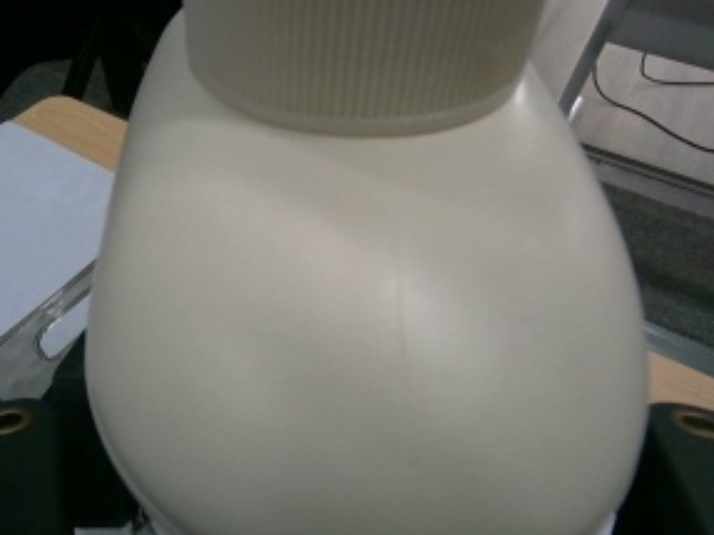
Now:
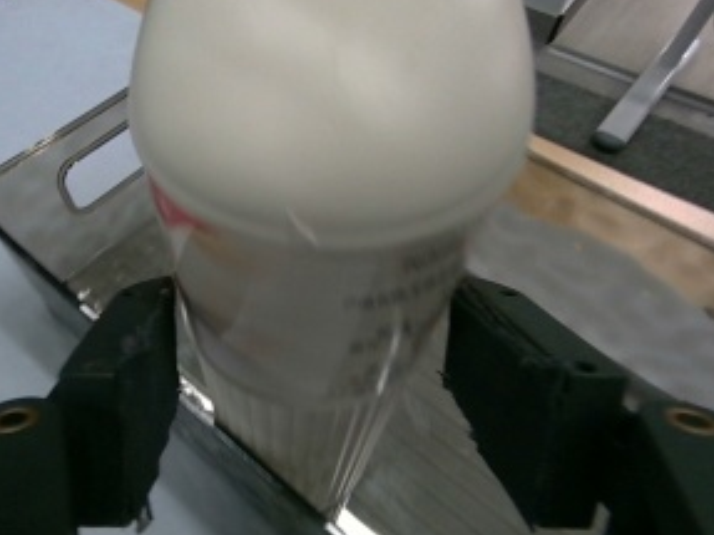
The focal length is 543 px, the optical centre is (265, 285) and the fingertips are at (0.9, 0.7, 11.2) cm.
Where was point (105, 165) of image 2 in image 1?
[70, 323]
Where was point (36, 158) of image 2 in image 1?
[18, 334]
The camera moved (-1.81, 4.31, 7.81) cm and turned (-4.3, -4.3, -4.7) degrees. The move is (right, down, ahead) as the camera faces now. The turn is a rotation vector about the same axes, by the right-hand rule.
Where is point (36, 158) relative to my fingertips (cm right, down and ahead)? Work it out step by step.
In image 1: (18, 334)
Lens distortion: small
Corrected for the turn = (18, 334) rotated by (4.3, 4.3, 4.7) degrees = (65, 274)
Shift in y = 274 − 158 = 116 px
Pixels from centre = 274 − 285 = -11 px
Depth = (focal length × move down − pixels from centre × move ahead) ÷ shift = (543 × 4.31 − (-11) × 7.81) ÷ 116 = (2340.33 − (-85.91)) ÷ 116 = 2426.24 ÷ 116 = 20.9 cm
Right of the camera = (x − centre x) × depth ÷ focal length = (36 − 265) × 20.9 ÷ 543 = -8.8 cm
Down from the camera = (y − centre y) × depth ÷ focal length = (158 − 285) × 20.9 ÷ 543 = -4.9 cm
From the fingertips = (right, down, depth) − fingertips = (-8.8, -4.9, 20.9) − (0.9, 0.7, 11.2) = (-9.7, -5.6, 9.7) cm
Is that point where the fingertips would close? no
